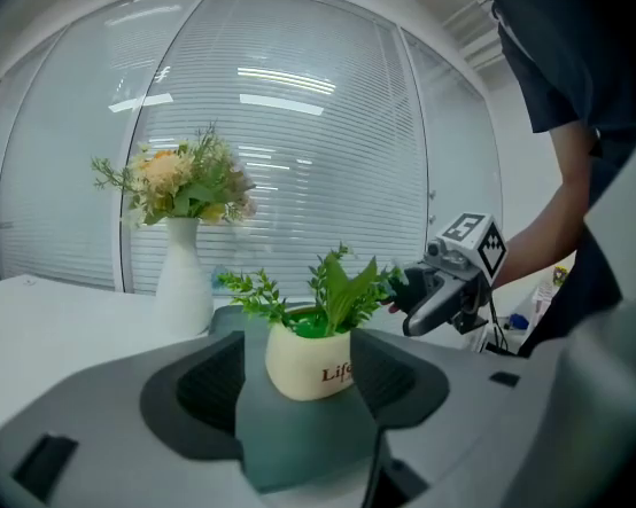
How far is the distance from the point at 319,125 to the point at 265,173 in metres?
0.23

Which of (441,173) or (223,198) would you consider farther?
(441,173)

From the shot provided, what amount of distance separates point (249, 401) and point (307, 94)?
0.71 metres

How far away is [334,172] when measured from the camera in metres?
0.48

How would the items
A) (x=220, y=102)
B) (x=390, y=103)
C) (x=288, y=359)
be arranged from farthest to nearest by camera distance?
(x=390, y=103)
(x=220, y=102)
(x=288, y=359)

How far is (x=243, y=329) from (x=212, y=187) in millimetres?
234

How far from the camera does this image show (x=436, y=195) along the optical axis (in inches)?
22.86

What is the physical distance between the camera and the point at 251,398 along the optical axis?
0.15 meters

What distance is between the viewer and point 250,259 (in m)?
0.44

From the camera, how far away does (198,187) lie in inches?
6.94

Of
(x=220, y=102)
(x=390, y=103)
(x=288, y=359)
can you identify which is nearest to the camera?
(x=288, y=359)

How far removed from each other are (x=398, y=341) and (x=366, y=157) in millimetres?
572

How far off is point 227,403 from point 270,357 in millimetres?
117

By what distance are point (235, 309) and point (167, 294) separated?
0.489ft

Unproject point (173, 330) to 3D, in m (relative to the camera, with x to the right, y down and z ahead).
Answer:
(-0.222, 0.123, 0.203)

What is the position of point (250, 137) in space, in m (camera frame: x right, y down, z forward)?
(-0.175, -0.318, 0.387)

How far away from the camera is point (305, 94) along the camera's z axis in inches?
16.39

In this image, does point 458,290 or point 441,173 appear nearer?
point 458,290

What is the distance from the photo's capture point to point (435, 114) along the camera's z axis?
544mm

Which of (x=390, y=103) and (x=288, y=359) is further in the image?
(x=390, y=103)

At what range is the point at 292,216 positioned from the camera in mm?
458

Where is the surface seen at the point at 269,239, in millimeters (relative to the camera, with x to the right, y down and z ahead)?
(-130, -40, 446)

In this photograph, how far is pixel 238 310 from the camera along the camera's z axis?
1.065 ft
